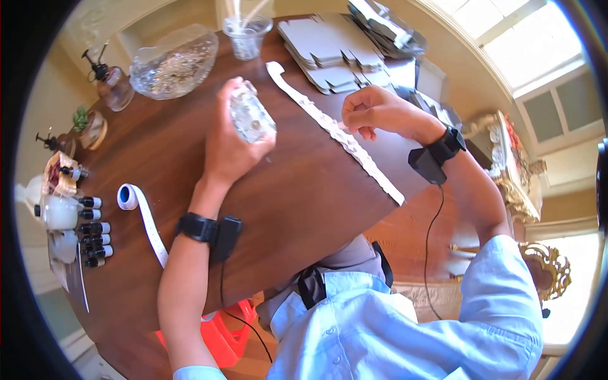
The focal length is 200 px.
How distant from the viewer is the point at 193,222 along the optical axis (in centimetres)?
23.4

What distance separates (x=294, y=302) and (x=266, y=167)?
0.995 feet

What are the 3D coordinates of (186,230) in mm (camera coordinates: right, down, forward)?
(-181, 61, 231)

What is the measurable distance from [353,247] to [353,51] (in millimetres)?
525

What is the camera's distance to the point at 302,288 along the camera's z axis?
0.399 meters

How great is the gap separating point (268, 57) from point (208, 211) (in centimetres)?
34.3

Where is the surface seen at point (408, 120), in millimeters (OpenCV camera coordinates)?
(126, -89, 228)

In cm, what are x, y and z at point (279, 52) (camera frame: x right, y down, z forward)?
(-7.8, -30.6, 36.0)

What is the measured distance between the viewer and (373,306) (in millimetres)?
299

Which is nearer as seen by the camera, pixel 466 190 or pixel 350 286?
pixel 466 190

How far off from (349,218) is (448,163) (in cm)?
20.1

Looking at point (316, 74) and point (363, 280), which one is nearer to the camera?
point (316, 74)

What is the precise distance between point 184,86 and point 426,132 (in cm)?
40.3

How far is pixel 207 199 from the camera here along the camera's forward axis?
0.247m

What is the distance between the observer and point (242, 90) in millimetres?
235

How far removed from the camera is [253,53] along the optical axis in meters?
0.331

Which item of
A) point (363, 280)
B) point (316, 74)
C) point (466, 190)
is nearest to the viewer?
point (466, 190)

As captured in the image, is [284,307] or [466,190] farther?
[284,307]

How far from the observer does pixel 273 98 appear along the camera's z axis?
34.3 centimetres

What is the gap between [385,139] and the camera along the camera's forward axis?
111.4 centimetres

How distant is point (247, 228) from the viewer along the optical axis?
0.308 meters

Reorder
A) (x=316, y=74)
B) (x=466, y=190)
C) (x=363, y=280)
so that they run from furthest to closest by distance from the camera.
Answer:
(x=363, y=280)
(x=316, y=74)
(x=466, y=190)

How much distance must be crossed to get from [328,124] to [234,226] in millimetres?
249
